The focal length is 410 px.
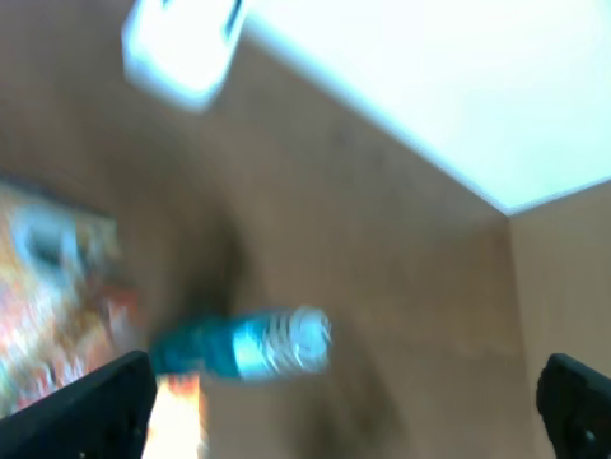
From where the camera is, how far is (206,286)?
0.410 meters

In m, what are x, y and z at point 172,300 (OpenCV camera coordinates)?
(-0.119, 0.064, 0.386)

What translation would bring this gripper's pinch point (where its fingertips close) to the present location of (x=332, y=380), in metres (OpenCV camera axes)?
(0.024, 0.139, 0.378)

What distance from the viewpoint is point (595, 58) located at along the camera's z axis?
0.517 metres

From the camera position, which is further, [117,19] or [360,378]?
[360,378]

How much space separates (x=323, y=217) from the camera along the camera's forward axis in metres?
0.534

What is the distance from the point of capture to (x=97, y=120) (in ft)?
1.273

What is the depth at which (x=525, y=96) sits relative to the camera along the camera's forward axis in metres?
0.589

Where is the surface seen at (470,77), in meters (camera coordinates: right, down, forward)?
(0.236, -0.218, 0.571)

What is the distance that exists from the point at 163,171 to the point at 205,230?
0.226 feet

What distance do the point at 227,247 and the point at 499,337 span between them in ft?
1.872

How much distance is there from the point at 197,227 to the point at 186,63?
160 millimetres

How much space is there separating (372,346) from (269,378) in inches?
6.30

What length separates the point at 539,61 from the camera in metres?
0.534

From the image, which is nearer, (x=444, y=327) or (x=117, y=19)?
(x=117, y=19)

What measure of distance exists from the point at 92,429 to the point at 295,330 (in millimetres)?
180

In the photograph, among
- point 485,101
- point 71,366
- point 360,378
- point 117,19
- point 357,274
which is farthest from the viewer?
point 485,101

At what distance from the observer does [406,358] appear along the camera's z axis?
56.0 cm

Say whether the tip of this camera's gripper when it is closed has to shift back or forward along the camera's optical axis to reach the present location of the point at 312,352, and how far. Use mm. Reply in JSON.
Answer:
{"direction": "forward", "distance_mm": 163}

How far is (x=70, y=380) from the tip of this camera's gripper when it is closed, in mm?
277

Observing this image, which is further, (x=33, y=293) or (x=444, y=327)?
(x=444, y=327)

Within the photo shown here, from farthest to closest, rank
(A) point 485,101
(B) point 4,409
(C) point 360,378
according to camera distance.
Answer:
(A) point 485,101 → (C) point 360,378 → (B) point 4,409

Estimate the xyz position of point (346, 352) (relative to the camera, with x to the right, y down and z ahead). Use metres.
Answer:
(0.051, 0.149, 0.498)

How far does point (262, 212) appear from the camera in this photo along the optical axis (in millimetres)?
476

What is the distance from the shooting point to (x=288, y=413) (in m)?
0.426

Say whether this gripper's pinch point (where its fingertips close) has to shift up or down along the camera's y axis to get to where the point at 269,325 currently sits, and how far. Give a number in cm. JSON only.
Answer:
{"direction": "down", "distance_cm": 2.8}

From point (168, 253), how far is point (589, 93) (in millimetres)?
614
